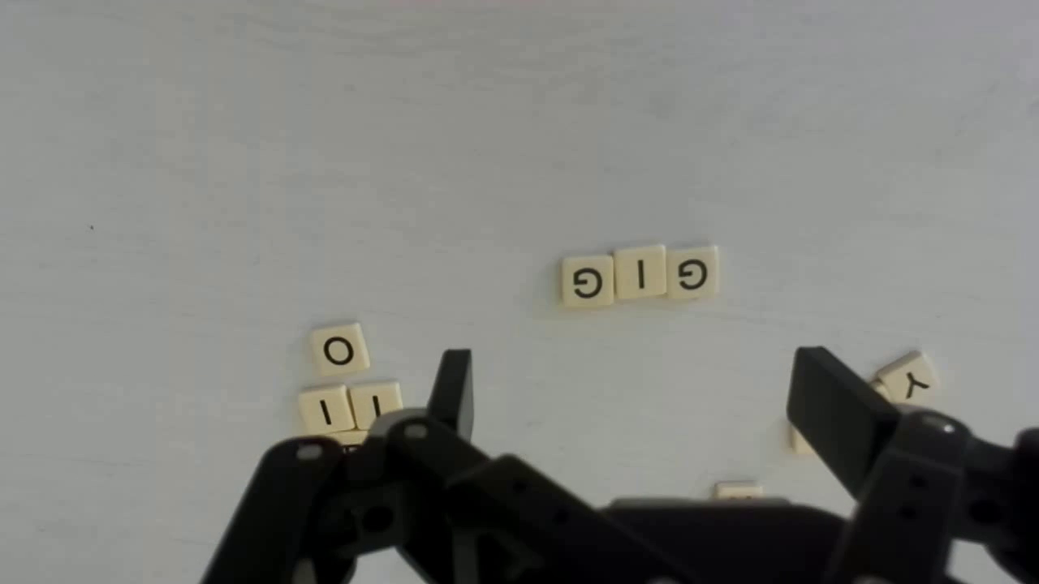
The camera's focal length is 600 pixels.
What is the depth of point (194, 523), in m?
0.249
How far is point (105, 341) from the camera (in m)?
0.218
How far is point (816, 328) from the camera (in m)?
0.229
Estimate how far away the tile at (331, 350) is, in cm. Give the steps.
Physical size ≈ 2.0 cm
Edges: (312, 354), (365, 345)
Apparent size = √((365 - 312)² + (354 - 345)²) = 54 px
Distance = focal length × physical size / apparent size = 600 × 2.0 / 54 = 22.2 cm
